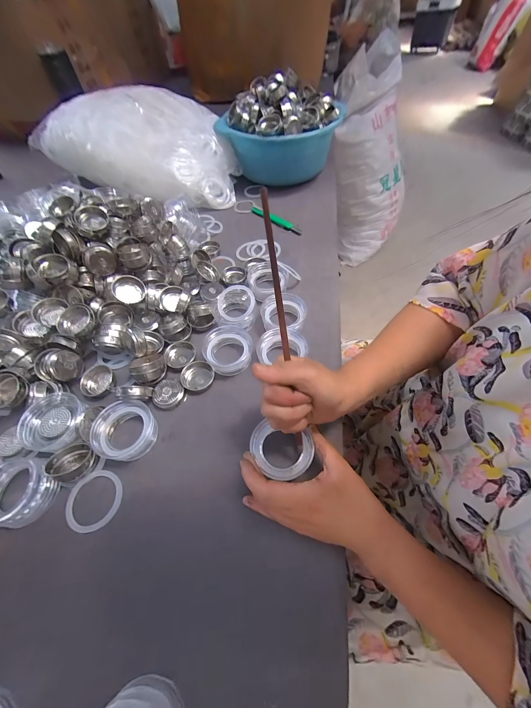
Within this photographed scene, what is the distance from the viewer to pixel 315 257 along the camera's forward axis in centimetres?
50.1

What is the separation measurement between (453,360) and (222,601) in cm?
33.0

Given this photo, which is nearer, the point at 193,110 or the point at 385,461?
the point at 385,461

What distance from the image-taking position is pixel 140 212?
465mm

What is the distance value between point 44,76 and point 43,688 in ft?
4.05

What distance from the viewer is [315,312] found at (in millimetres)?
440

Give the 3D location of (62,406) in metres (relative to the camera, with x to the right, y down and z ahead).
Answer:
(-0.253, 0.066, 0.330)

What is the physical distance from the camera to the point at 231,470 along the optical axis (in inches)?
12.06

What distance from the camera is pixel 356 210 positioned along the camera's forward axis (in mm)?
1332

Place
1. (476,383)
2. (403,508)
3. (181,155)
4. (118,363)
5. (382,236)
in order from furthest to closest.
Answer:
(382,236), (181,155), (118,363), (403,508), (476,383)

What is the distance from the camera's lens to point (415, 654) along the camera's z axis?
31.0 centimetres

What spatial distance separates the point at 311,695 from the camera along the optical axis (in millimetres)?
214

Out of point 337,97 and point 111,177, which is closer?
point 111,177

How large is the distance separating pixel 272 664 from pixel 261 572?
62 mm

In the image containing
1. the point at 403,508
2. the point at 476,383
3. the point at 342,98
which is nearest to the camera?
the point at 476,383

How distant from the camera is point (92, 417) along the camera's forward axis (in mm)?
326

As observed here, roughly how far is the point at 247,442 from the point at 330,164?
2.356 feet

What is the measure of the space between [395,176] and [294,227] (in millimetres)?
1134

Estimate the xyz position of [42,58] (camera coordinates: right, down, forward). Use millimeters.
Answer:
(-581, -769, 688)

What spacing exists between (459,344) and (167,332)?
14.34 inches

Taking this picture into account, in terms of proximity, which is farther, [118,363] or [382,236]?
[382,236]

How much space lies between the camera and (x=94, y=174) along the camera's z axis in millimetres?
632

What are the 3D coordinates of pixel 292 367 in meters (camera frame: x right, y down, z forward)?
(0.024, 0.011, 0.230)
